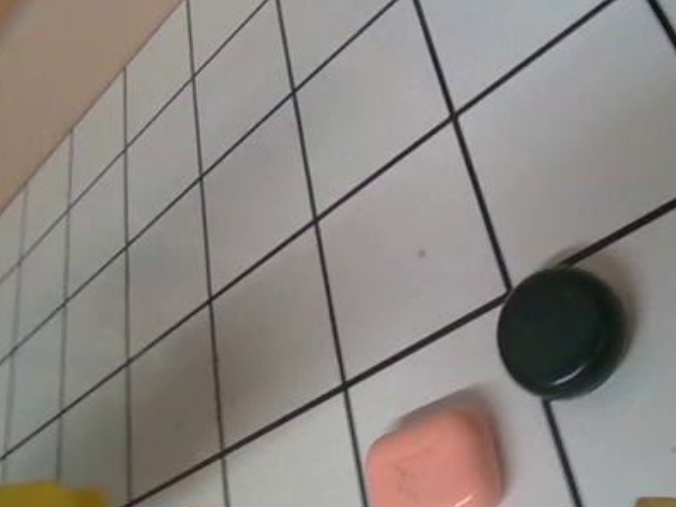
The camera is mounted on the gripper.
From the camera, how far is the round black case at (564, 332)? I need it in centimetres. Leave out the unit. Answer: 22.9
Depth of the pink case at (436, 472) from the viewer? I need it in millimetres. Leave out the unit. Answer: 250
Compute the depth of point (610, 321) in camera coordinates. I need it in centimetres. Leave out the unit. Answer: 22.2
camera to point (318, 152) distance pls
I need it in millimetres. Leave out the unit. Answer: 398
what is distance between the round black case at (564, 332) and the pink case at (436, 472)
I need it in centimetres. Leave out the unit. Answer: 7.3
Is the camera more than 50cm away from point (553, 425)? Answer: No.
